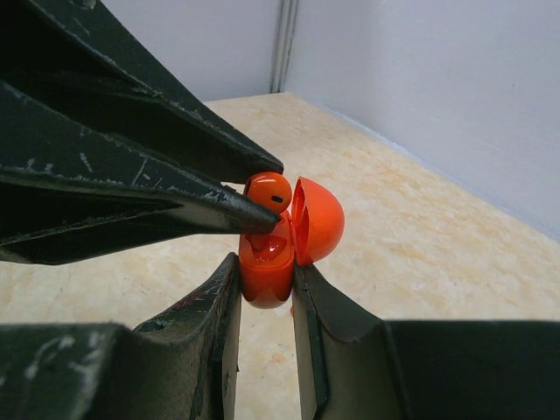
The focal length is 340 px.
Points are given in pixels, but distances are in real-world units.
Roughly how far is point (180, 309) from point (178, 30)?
78.0cm

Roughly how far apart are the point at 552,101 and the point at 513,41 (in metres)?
0.110

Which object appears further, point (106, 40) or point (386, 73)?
point (386, 73)

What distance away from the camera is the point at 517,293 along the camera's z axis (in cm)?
43.1

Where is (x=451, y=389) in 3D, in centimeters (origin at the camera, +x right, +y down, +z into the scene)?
(1.5, 1.6, 3.0)

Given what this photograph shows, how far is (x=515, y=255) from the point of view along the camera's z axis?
494 millimetres

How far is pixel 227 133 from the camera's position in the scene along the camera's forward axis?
4.11 inches

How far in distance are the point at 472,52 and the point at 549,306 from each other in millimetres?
412

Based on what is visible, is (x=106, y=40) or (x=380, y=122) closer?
(x=106, y=40)

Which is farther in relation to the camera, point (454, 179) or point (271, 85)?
point (271, 85)

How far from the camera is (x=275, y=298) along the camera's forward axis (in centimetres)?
12.6

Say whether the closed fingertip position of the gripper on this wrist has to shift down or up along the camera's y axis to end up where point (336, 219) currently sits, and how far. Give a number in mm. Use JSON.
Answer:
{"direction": "up", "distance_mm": 18}

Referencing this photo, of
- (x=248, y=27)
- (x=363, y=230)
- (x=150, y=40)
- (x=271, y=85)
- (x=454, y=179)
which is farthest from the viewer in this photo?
(x=271, y=85)

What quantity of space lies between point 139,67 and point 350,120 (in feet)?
2.543

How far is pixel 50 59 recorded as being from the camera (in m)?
0.076

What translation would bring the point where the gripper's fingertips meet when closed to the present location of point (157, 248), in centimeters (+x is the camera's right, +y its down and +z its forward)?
(-14.1, 2.2, 25.7)

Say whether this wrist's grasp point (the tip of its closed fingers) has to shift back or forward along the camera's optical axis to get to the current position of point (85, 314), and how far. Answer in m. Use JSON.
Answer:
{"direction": "forward", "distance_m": 0.175}

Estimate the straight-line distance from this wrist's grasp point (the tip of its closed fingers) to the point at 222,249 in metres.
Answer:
0.278

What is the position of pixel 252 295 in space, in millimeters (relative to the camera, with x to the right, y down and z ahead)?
(-10, 30, 126)

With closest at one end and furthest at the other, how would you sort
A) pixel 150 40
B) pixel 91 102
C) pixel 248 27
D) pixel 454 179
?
pixel 91 102 < pixel 454 179 < pixel 150 40 < pixel 248 27

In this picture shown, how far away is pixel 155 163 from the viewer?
8.4 cm

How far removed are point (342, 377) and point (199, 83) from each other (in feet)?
2.814

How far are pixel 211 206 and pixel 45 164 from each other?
4.2cm

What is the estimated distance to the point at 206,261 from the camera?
1.313 ft

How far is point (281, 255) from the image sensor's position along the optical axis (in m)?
0.123

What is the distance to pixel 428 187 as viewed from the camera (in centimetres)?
61.4

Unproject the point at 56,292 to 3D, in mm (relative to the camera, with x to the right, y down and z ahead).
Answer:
(-223, 80, 338)
